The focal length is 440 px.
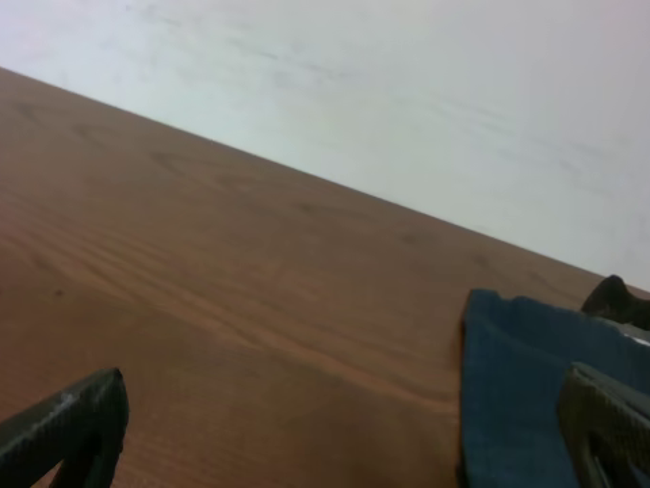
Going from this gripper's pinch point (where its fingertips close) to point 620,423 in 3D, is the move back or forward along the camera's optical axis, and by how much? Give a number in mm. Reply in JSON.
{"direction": "back", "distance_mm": 21}

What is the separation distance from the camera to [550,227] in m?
0.58

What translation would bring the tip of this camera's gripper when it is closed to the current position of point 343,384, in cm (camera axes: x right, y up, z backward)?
(1.1, -6.7, -22.3)

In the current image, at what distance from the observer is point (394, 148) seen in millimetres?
583

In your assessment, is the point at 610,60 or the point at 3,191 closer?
the point at 3,191

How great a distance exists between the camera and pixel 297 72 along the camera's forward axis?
572mm

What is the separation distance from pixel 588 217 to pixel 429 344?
337 millimetres

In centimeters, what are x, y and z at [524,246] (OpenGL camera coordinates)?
(27.7, -0.3, -59.8)

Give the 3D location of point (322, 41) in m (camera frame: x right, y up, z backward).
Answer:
(-0.002, 0.253, -0.547)

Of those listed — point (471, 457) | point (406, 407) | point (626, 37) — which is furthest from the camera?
point (626, 37)

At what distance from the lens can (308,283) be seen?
1.338 feet

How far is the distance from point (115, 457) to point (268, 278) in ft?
1.00

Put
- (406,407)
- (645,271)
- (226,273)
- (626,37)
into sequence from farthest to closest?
(645,271)
(626,37)
(226,273)
(406,407)

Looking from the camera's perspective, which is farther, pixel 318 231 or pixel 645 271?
pixel 645 271

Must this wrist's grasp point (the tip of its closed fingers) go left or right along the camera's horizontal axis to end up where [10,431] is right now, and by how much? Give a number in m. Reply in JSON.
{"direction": "left", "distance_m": 0.051}

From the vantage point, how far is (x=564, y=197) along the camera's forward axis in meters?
0.56

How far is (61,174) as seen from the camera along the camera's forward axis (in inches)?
18.11

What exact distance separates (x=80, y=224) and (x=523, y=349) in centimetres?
40.2

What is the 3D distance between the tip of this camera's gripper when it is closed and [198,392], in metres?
0.22

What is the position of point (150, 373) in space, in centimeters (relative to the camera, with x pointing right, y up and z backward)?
(-11.3, -8.4, -28.8)

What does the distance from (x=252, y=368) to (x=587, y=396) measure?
256 mm

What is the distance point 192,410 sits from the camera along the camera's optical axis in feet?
0.89

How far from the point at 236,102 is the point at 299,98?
93mm

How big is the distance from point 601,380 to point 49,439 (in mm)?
98

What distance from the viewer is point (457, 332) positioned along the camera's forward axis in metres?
0.40

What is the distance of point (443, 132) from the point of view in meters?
0.56

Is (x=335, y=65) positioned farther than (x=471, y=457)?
Yes
